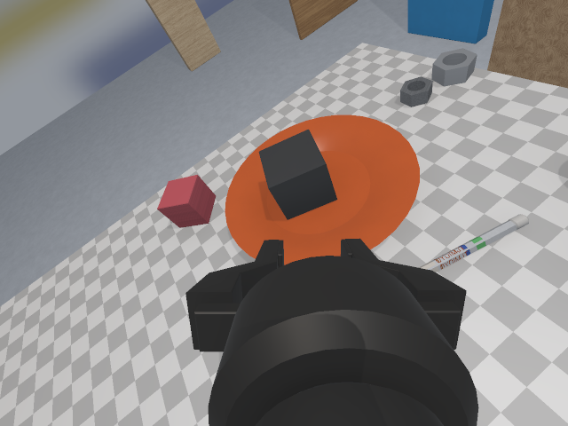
**At what distance from the camera does the pencil located at (477,243) appear?
[A] 31 cm [B] 17 cm [C] 5 cm [D] 10 cm**
[B]

**is the camera less than 310 cm away from the spot at pixel (81,181)
[A] No [B] Yes**
[B]

**How much more remote from the camera is the plate located at (359,181) than the cube located at (297,175) in centimetres? No need to be exact.**
3 cm.

**Tell me the distance from the viewpoint to the nut located at (416,96).
[A] 26 cm [B] 6 cm [C] 12 cm [D] 3 cm**
[A]

